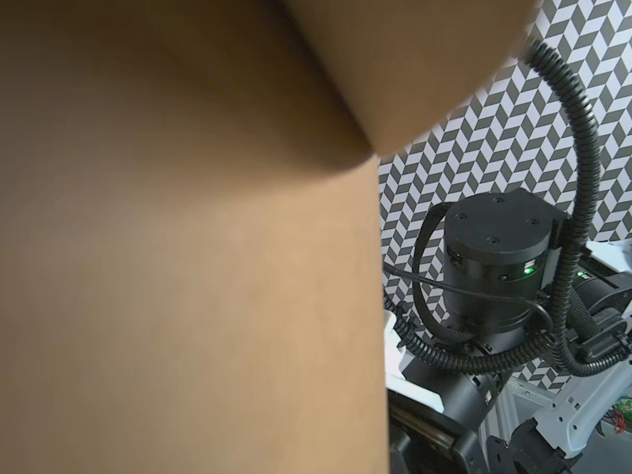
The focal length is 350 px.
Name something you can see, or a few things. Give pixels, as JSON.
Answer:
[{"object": "file bag", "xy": [104, 306]}]

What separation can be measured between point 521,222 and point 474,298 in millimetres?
47

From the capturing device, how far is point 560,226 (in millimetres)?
177

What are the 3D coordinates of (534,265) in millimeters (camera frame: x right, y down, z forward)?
(117, 14, 173)

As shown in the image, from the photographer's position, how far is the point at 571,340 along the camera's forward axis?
8.01 inches

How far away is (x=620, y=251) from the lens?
25.7cm

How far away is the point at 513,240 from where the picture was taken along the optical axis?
0.172 m

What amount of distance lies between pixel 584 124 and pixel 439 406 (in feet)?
0.488

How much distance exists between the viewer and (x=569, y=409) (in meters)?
0.397

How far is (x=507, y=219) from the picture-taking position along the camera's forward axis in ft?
0.601

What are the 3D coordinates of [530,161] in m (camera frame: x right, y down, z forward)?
(0.388, -0.128, 0.596)

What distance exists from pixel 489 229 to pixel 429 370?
85 mm

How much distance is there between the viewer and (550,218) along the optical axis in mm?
178

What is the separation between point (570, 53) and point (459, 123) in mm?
186

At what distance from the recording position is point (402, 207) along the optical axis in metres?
0.694

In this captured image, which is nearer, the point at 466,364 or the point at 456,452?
the point at 456,452

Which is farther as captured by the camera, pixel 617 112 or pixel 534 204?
pixel 617 112

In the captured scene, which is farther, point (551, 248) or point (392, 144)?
point (551, 248)
